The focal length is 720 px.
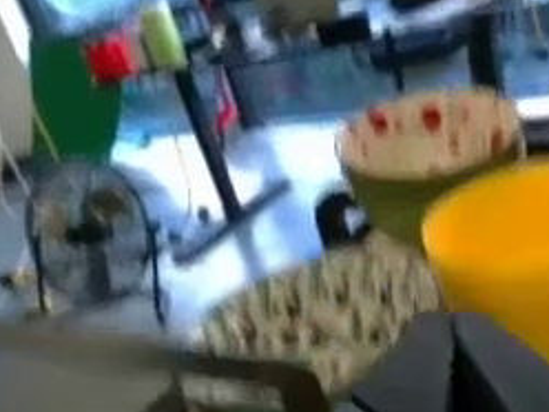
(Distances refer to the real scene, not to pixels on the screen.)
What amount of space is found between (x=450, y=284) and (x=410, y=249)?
121 mm

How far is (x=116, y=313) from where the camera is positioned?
109.50 inches

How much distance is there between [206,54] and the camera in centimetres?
260.8

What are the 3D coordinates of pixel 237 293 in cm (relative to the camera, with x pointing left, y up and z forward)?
(1.7, -4.3, 35.6)

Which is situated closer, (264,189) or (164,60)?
(164,60)

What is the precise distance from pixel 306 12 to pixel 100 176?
1.00 metres

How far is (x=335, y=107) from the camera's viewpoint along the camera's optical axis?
3745 mm

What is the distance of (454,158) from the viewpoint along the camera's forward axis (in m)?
0.49

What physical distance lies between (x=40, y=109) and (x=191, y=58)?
1.88 m

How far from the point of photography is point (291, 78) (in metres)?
3.84

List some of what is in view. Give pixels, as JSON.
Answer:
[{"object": "yellow bowl", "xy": [547, 255]}]

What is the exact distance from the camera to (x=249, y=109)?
13.391 feet

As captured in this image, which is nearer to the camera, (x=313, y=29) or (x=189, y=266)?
(x=313, y=29)

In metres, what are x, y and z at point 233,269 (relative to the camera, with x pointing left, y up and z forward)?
(0.151, -0.248, 2.859)

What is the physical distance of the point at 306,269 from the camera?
0.36 metres

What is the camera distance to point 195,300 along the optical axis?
2.69 m

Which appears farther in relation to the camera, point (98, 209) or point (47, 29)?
point (47, 29)

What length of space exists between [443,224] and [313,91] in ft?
11.43
